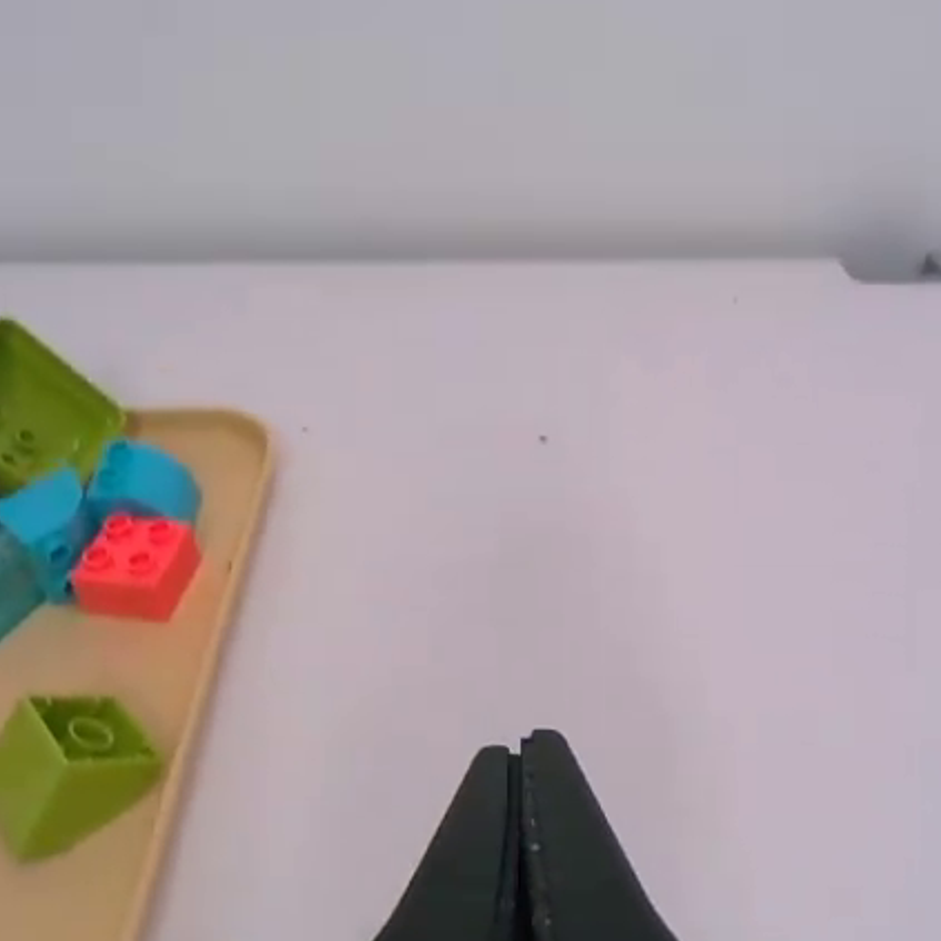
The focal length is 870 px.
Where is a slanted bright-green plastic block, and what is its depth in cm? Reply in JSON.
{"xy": [67, 775], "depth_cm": 23.2}
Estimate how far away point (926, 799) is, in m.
0.26
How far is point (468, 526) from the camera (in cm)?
35.2
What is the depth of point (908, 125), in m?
0.52
